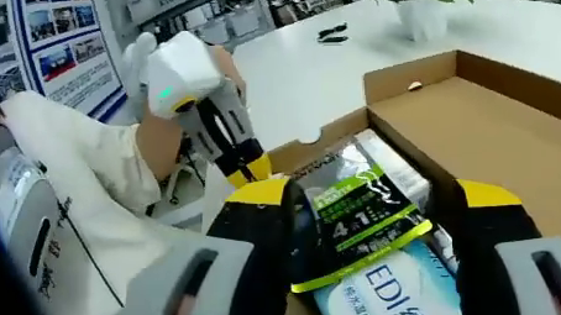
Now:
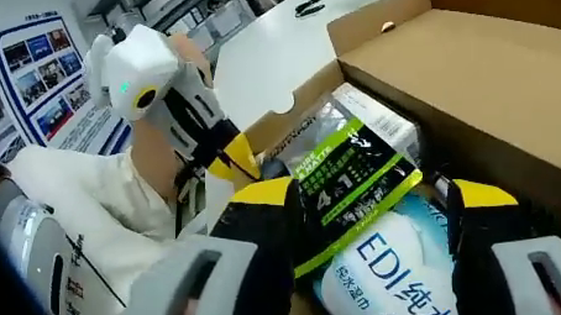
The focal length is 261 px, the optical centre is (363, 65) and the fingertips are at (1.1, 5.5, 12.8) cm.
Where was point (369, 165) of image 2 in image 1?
[385, 209]
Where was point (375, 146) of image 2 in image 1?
[393, 195]
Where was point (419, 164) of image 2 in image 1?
[425, 213]
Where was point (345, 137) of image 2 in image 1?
[366, 181]
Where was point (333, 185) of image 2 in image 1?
[350, 219]
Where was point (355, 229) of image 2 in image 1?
[367, 259]
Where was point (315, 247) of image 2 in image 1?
[327, 268]
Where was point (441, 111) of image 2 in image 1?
[451, 175]
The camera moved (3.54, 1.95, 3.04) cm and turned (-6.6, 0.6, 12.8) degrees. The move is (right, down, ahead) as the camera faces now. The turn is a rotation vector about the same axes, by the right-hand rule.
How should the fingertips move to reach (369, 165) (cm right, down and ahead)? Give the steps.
Match in image 1: (385, 209)
Lens distortion: too large to triangulate
Depth by eye ≈ 17.1 cm
Right of the camera ≈ 0.4 cm
Down from the camera ≈ 7.0 cm
From the fingertips = (right, down, depth) - fingertips = (0.4, 7.0, 17.1) - (1.1, 5.5, 12.8) = (-0.7, 1.5, 4.3) cm
If I closed now, would that point be between the fingertips? no
